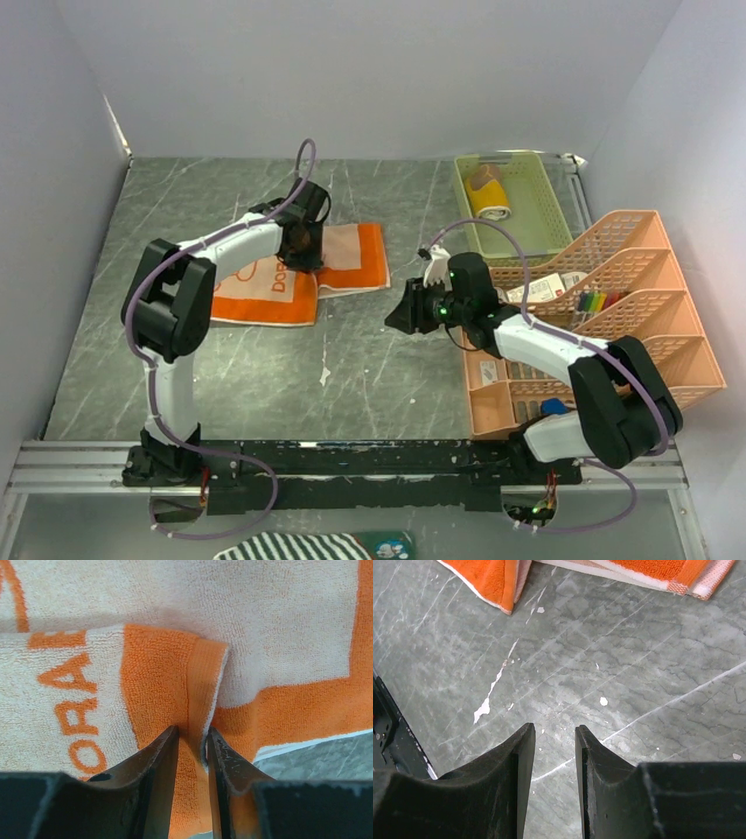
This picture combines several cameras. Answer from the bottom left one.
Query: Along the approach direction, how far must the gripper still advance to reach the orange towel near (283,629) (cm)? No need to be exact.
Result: 5 cm.
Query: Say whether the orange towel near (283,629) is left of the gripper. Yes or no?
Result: No.
